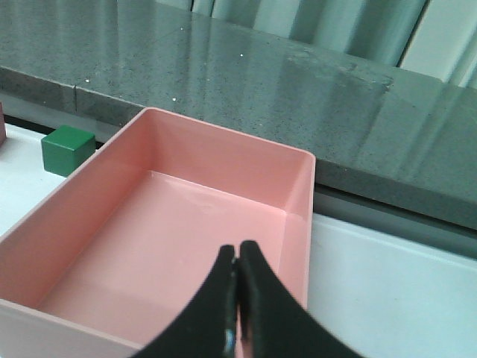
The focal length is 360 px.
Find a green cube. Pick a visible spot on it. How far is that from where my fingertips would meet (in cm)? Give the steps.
Where the fingertips would meet: pixel (243, 270), depth ~ 11.7 cm
Green cube: pixel (68, 145), depth ~ 48.2 cm
Forward = object depth - fingertip depth = 48.2 - 11.7 = 36.5 cm
Right of the fingertips ~ -22.7 cm
Down from the fingertips ~ -6.5 cm
Total distance = sqrt(forward**2 + right**2 + down**2) = sqrt(36.5**2 + (-22.7)**2 + (-6.5)**2) = 43.5 cm
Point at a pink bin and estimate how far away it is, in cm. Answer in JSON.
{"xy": [109, 257], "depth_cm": 40.5}
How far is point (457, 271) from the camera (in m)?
0.510
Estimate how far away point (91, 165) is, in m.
0.383
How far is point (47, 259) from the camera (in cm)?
34.5
